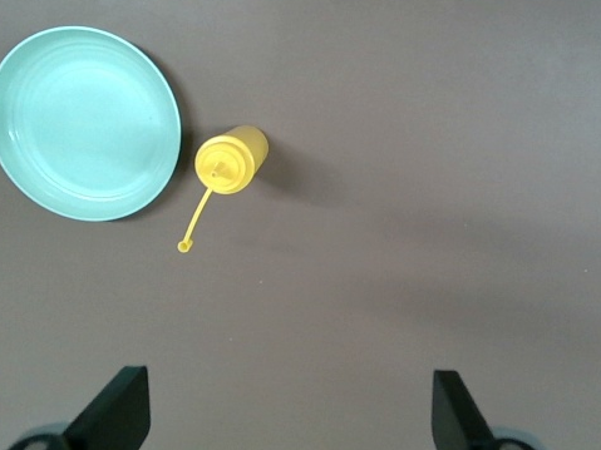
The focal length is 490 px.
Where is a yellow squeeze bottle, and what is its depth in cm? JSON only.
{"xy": [230, 159], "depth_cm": 38.5}
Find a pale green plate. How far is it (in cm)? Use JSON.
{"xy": [83, 122], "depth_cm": 51.3}
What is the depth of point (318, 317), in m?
0.574
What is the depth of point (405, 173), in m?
0.532
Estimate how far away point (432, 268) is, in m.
0.559
